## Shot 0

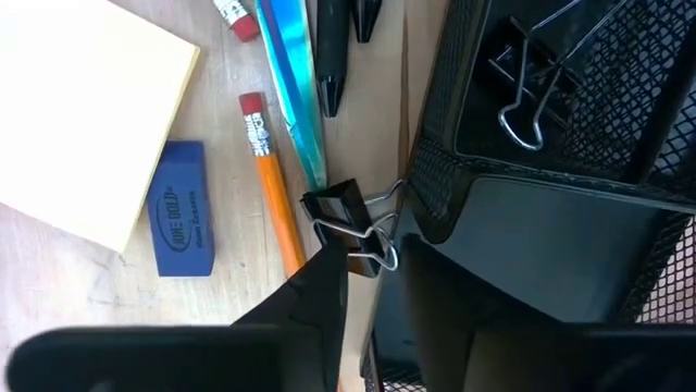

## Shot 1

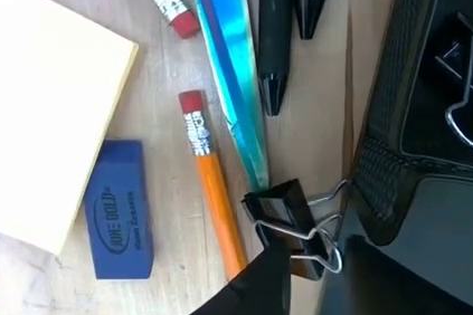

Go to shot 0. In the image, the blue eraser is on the left.
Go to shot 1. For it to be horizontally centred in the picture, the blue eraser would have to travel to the right.
